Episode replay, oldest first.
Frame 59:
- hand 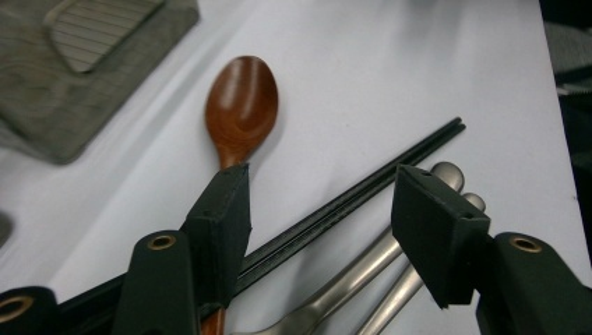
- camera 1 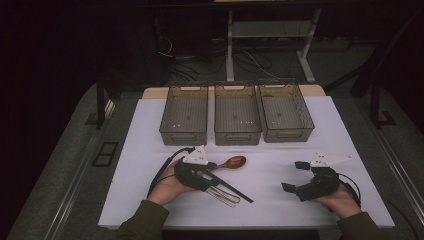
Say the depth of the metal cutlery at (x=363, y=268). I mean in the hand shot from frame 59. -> 135 mm.
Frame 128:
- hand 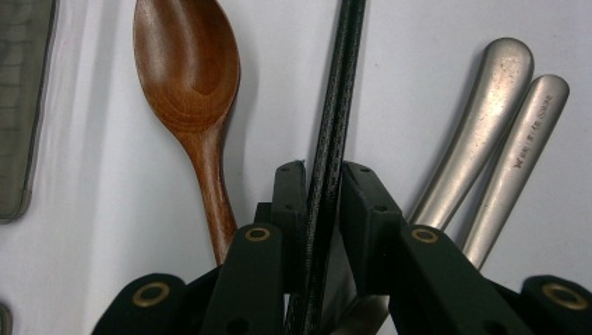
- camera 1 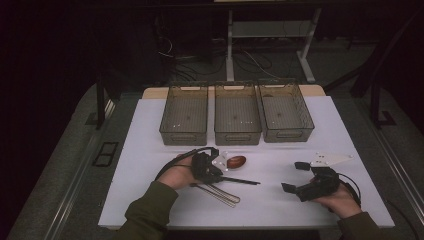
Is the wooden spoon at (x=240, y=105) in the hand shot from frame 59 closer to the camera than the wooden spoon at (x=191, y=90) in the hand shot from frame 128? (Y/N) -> N.
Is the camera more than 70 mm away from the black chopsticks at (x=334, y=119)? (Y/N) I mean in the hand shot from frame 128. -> Y.
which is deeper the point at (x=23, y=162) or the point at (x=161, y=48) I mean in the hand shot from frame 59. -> The point at (x=161, y=48).
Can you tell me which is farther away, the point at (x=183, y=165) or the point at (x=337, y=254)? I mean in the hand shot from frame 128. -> The point at (x=183, y=165).
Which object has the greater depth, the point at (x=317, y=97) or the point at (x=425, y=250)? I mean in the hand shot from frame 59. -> The point at (x=317, y=97).
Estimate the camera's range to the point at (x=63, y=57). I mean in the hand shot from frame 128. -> 138 mm.
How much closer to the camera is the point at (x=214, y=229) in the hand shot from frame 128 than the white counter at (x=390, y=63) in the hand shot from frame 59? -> 110 mm.
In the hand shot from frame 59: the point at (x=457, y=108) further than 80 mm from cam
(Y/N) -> Y.
